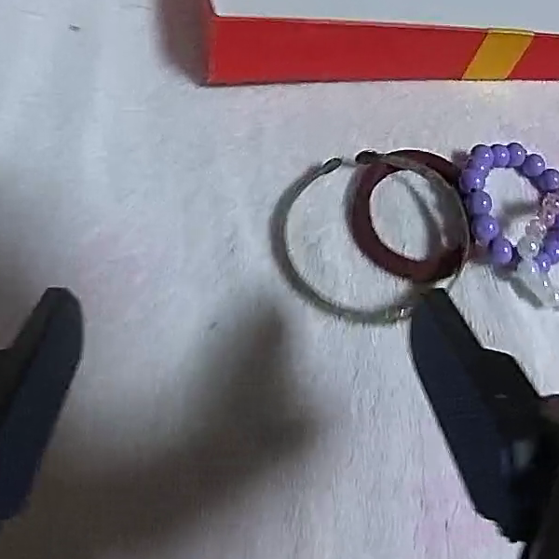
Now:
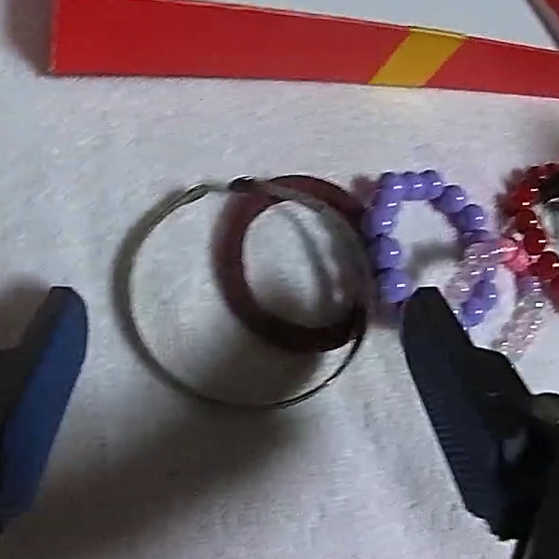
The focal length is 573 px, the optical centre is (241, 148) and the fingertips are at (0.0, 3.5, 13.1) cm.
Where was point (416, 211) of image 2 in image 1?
[504, 176]
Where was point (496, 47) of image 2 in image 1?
out of view
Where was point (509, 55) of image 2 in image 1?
out of view
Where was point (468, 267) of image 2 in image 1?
[545, 216]
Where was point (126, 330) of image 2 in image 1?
[284, 267]
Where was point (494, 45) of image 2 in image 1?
out of view
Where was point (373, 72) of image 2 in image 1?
[464, 68]
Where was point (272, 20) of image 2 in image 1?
[379, 31]
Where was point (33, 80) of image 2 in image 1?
[194, 89]
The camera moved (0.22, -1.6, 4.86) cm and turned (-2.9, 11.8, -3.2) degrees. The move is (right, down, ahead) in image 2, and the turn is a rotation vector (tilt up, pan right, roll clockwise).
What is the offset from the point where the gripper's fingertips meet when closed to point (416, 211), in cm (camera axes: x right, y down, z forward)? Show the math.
Same point in image 1: (504, 176)
Lens distortion: large, but it has little effect on this depth
Without the rotation = (504, 176) rotated by (2.9, -11.8, 3.2) degrees = (370, 156)
Shift in y = 156 - 211 = -55 px
Pixels from centre = 156 - 148 = 8 px
Depth = (focal length * move down - pixels from centre * move ahead) / shift = (573 * (-1.6) - 8 * 4.86) / (-55) = (-916.8 - 38.88) / (-55) = -955.68 / (-55) = 17.4 cm
Right of the camera ≈ 5.5 cm
Down from the camera ≈ 2.0 cm
Offset = (right, down, depth) - fingertips = (5.5, 2.0, 17.4) - (0.0, 3.5, 13.1) = (5.5, -1.5, 4.3) cm
Between the fingers? no
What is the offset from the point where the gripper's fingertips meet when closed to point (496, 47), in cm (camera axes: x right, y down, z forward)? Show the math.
Same point in image 1: out of view, so can't triangulate
Depth by eye ≈ 20.1 cm
Right of the camera ≈ 9.7 cm
Down from the camera ≈ -3.9 cm
Offset = (right, down, depth) - fingertips = (9.7, -3.9, 20.1) - (0.0, 3.5, 13.1) = (9.7, -7.4, 7.0) cm
Between the fingers? no
